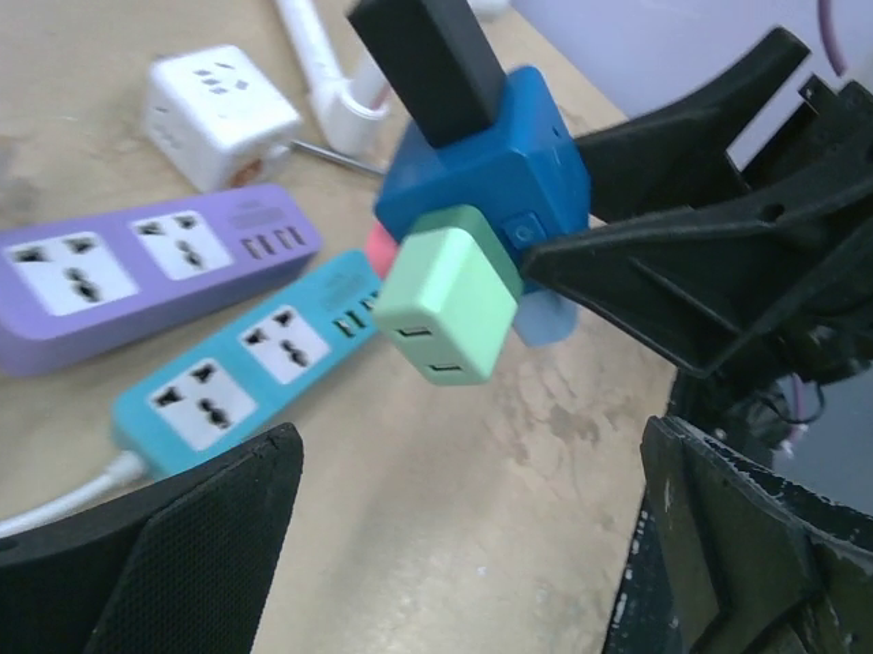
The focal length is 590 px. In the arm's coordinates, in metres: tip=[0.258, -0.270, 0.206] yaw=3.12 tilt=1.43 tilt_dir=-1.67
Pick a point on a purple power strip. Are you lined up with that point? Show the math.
Purple power strip: pixel (130, 273)
Where the gripper would land if lowered straight down: (292, 558)
Offset right in the image ≈ -0.103 m
Offset up in the image ≈ 0.097 m
Image right, in the arm's axes = (cos(yaw), sin(yaw)) = (cos(3.12), sin(3.12)) = (-1.000, 0.022)
Image up, in the arm's axes = (-sin(yaw), cos(yaw)) = (-0.022, -1.000)
Move = offset right · image right + offset up · image up = -0.103 · (-1.000, 0.022) + 0.097 · (-0.022, -1.000) = (0.101, -0.099) m
Goal = tip + move = (0.258, -0.270) + (0.101, -0.099) = (0.359, -0.369) m
Length of the move = √(0.101² + (-0.099)²) = 0.141 m
Lined up (within 0.02 m)? 0.141 ≥ 0.02, so no
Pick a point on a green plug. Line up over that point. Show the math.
Green plug: pixel (448, 303)
Where the gripper would land if lowered straight down: (292, 558)
Offset right in the image ≈ -0.010 m, ignoring height (the point only appears right of the landing spot because of the viewpoint)
Offset up in the image ≈ 0.039 m
Image right, in the arm's axes = (cos(yaw), sin(yaw)) = (cos(3.12), sin(3.12)) = (-1.000, 0.022)
Image up, in the arm's axes = (-sin(yaw), cos(yaw)) = (-0.022, -1.000)
Move = offset right · image right + offset up · image up = -0.010 · (-1.000, 0.022) + 0.039 · (-0.022, -1.000) = (0.009, -0.039) m
Goal = tip + move = (0.258, -0.270) + (0.009, -0.039) = (0.267, -0.309) m
Length of the move = √(0.009² + (-0.039)²) = 0.040 m
Lined up before moving (within 0.02 m)? 0.040 ≥ 0.02, so no
